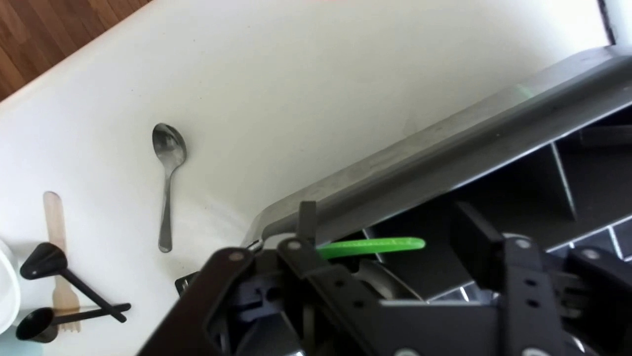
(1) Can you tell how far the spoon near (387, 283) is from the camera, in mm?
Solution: 172
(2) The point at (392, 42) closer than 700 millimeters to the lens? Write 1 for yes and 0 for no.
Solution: 1
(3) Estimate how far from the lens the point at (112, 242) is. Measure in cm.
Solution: 36.3
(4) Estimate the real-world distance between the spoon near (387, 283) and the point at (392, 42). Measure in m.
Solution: 0.202
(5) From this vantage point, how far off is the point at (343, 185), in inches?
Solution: 8.4
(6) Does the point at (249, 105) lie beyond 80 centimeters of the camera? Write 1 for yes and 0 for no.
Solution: 0
